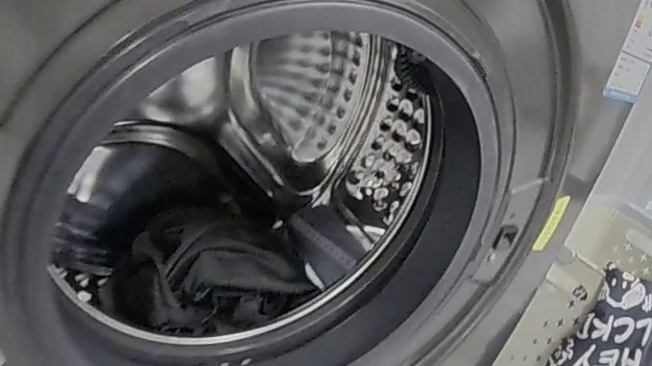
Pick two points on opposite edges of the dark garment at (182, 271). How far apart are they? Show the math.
True size ≈ 19.0 cm
Edge pixels: (113, 271), (304, 271)
Size in pixels = 304 − 113 = 191 px
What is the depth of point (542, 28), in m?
0.294
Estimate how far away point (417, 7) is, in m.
0.246
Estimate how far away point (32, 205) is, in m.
0.202
